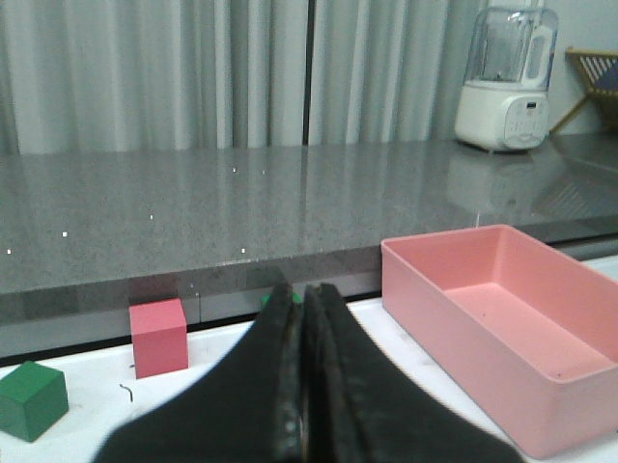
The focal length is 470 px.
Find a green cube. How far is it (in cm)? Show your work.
Location: (33, 391)
Opposite edges: (34, 363), (34, 440)
Size in pixels = 440 - 363 = 77 px
Real size ~ 7.2 cm
Depth = focal length * real size / size in pixels = 470 * 7.2 / 77 = 43.9 cm
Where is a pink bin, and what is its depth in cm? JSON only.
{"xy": [518, 320], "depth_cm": 68.7}
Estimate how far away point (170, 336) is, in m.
0.538
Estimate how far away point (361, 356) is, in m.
0.084
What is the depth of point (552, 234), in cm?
83.1
